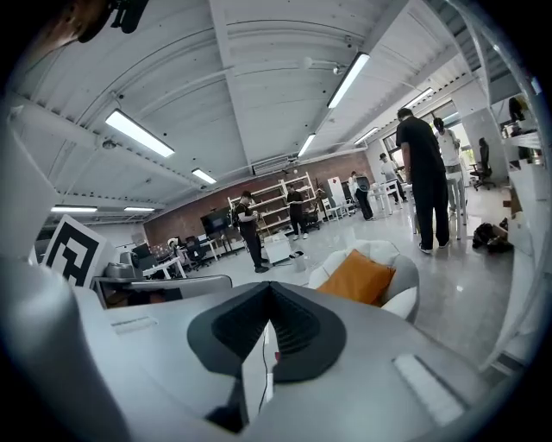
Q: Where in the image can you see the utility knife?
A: can't see any utility knife
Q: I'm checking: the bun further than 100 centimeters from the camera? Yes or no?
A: not in the image
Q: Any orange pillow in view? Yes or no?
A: yes
